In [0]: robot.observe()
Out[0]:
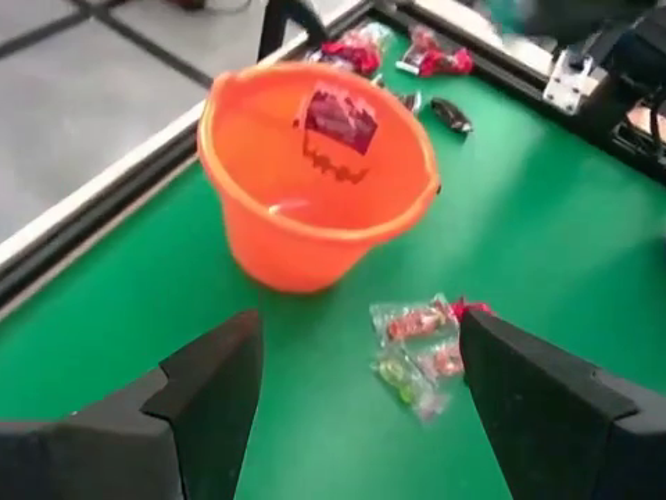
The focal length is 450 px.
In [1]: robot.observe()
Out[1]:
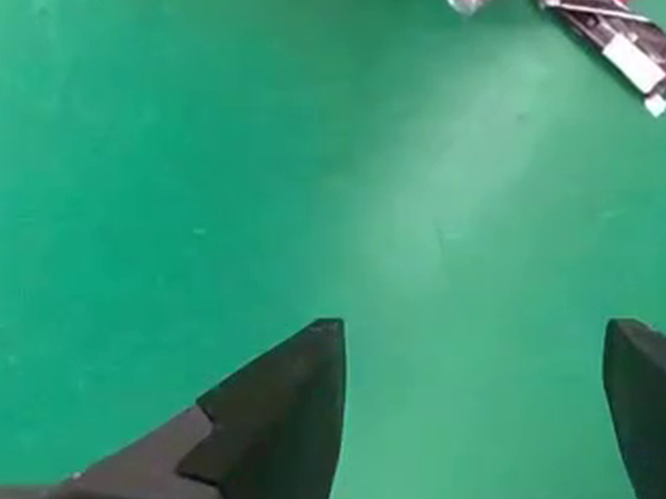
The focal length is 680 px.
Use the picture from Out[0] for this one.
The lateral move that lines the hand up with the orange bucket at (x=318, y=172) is 2.0 cm left.
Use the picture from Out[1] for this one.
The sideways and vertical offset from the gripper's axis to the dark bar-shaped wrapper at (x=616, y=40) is 8.3 cm right and 3.4 cm up.
